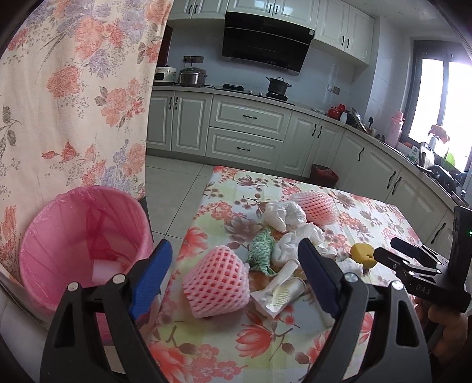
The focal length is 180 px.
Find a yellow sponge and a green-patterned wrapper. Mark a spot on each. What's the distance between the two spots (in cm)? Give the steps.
Yellow sponge: pixel (362, 254), depth: about 28.9 cm
Green-patterned wrapper: pixel (261, 247), depth: about 28.4 cm
Difference in the image plane: about 22.2 cm
Depth difference = 28.9 - 28.4 = 0.5 cm
Total distance = sqrt(difference in the image plane^2 + depth difference^2) = sqrt(22.2^2 + 0.5^2) = 22.2 cm
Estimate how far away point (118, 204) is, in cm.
27.5
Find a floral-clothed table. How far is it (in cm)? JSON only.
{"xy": [265, 341], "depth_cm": 18.2}
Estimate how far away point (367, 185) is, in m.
1.122
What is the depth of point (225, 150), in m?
1.790
